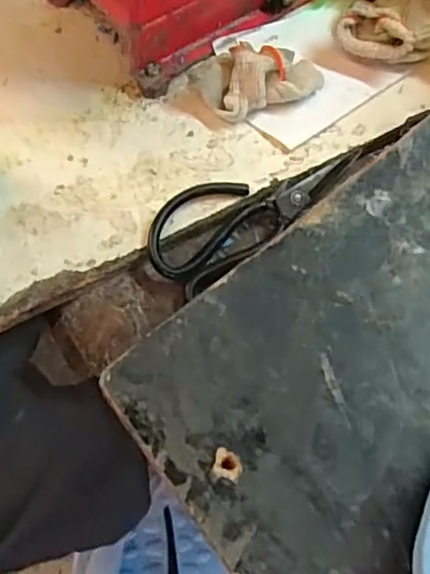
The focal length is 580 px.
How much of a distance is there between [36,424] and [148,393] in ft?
0.83

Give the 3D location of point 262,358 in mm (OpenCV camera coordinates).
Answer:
(15, 21, 204)

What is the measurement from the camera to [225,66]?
0.45 meters

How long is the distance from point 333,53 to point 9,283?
0.33 m

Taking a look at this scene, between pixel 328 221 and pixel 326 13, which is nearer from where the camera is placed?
pixel 328 221

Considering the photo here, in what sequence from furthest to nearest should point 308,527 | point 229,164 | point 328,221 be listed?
1. point 229,164
2. point 328,221
3. point 308,527

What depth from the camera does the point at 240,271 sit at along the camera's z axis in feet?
0.72

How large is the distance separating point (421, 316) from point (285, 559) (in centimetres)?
8.8

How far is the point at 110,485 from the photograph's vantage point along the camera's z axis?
45.9 cm

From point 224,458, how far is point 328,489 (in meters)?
0.03

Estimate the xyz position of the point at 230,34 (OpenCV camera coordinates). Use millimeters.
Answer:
(15, -224, 485)

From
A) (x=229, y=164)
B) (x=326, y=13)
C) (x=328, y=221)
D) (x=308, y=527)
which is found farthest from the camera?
(x=326, y=13)

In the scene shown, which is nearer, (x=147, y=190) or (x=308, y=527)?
(x=308, y=527)

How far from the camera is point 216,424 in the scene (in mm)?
196

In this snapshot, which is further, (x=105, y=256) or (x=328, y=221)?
(x=105, y=256)

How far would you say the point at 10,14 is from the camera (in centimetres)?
49.3

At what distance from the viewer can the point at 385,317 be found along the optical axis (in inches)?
8.35

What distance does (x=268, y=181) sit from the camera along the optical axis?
44.4 centimetres

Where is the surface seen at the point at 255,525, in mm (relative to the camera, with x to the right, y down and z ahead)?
(10, 65, 184)

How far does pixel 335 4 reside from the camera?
535 millimetres

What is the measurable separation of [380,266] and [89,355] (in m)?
0.24

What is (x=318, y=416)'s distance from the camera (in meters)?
0.20

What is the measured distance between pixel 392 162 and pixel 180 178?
22.5 centimetres
